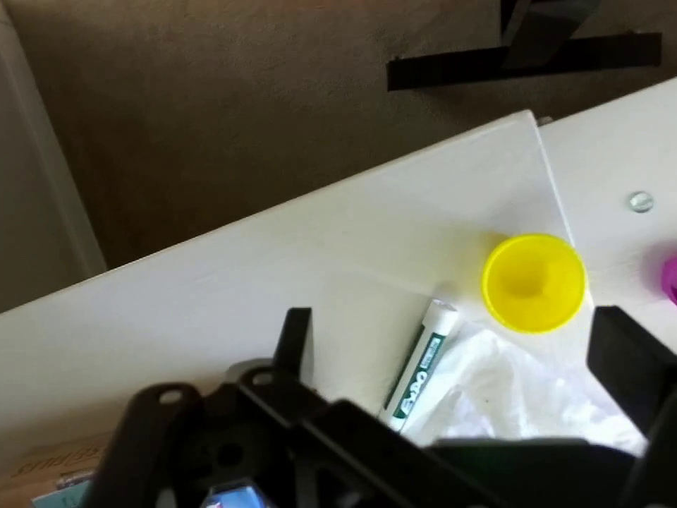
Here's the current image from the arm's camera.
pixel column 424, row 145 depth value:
1.32 m
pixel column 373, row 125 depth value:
1.34 m
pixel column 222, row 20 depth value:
1.36 m
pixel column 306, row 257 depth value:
0.35 m
